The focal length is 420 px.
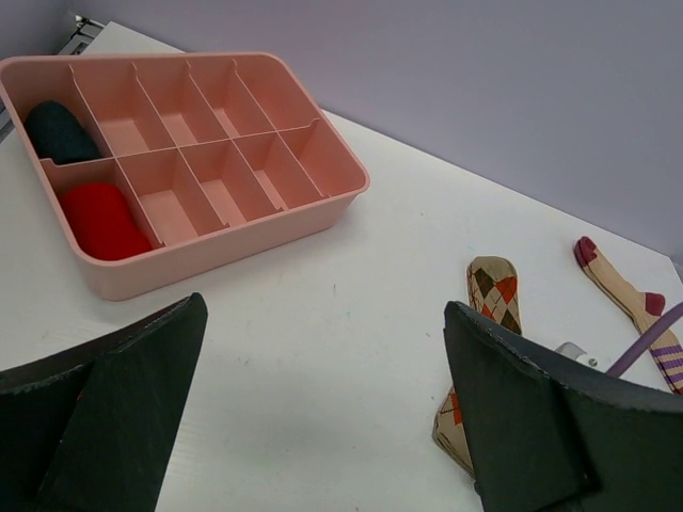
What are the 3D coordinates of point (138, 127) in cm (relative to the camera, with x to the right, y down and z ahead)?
(-23.5, -15.3, 48.2)

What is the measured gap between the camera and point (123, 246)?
0.35 metres

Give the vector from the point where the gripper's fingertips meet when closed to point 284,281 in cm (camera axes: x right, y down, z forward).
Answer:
(-5.5, 0.7, 30.9)

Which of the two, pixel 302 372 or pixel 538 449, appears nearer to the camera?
pixel 538 449

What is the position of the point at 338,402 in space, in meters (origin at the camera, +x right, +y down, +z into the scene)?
(-0.001, 0.142, 0.411)

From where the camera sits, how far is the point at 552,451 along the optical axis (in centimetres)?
7.3

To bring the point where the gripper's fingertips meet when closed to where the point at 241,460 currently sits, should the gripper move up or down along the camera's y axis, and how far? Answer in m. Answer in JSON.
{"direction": "down", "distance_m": 0.153}

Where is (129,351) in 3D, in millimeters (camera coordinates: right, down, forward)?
(-49, 22, 97)

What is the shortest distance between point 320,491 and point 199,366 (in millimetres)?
154

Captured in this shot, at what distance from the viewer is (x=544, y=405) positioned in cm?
7.6

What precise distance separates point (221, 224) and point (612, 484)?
14.59 inches

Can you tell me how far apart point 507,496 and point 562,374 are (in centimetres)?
3.3

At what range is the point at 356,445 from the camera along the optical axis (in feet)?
1.30

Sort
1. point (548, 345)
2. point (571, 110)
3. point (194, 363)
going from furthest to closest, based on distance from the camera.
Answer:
point (571, 110) > point (548, 345) > point (194, 363)

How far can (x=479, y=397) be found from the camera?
0.11 metres

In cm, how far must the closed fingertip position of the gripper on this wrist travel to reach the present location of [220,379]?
26.7

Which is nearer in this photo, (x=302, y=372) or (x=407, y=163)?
(x=302, y=372)

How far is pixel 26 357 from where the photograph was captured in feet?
1.07

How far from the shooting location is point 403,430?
0.42 m

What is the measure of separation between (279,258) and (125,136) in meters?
0.23

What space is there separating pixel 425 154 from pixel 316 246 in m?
0.30

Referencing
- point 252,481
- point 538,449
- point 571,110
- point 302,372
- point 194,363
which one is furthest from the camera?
point 571,110

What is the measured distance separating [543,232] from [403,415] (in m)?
0.45

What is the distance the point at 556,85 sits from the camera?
585 millimetres

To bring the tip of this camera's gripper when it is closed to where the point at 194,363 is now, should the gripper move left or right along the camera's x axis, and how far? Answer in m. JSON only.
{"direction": "left", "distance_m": 0.043}

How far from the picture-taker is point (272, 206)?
0.43m

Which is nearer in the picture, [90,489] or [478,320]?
[90,489]
